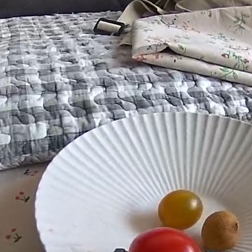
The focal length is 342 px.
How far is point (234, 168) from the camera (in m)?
0.29
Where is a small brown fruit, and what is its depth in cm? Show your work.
Pixel: (220, 231)
Edge pixels: (201, 230), (239, 232)
Size in the image = √((239 − 201)² + (232 − 230)²) = 38 px
Actual size ≈ 2.5 cm
Distance = focal length × actual size / size in the image = 342 × 2.5 / 38 = 22.5 cm
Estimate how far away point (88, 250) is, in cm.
20.0
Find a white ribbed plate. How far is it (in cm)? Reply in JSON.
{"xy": [124, 162], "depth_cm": 28.0}
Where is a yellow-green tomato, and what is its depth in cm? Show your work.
Pixel: (179, 209)
Edge pixels: (157, 209), (202, 209)
Size in the image = 202 − 157 = 45 px
Actual size ≈ 3.2 cm
Distance = focal length × actual size / size in the image = 342 × 3.2 / 45 = 24.3 cm
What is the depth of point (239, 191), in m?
0.28
